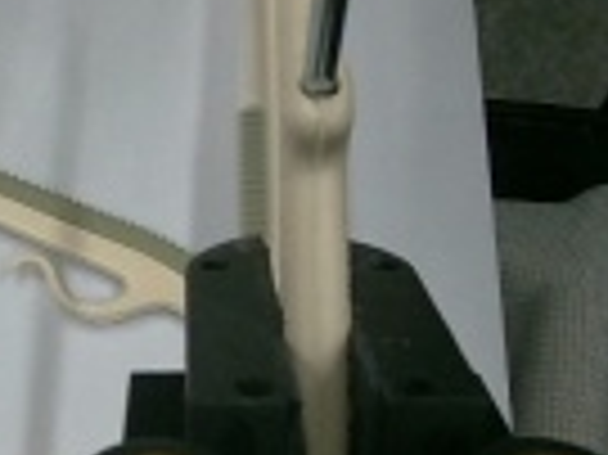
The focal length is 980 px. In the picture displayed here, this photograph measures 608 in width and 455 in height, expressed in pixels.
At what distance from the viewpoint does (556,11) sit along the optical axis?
3.838ft

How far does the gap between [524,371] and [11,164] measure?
0.501 feet

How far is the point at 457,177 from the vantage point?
0.251 meters

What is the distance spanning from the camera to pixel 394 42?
0.867 feet

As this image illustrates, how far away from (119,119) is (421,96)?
80mm

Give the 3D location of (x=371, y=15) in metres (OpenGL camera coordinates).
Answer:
(0.017, 0.057, -0.266)

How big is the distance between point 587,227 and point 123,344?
0.180 meters

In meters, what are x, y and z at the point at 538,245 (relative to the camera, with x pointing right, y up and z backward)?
(0.071, -0.006, -0.311)

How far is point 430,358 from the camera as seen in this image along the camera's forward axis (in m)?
0.086

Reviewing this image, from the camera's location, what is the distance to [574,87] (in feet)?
3.699

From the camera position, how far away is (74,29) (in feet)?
0.780

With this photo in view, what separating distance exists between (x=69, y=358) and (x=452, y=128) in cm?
11.6

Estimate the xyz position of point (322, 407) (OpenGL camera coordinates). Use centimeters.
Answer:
(0.1, -1.6, -8.7)

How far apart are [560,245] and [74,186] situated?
0.533 ft

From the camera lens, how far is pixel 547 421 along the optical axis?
0.895 ft

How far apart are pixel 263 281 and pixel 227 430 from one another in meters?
0.027

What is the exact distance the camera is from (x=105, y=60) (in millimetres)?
236

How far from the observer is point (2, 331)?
0.201 meters
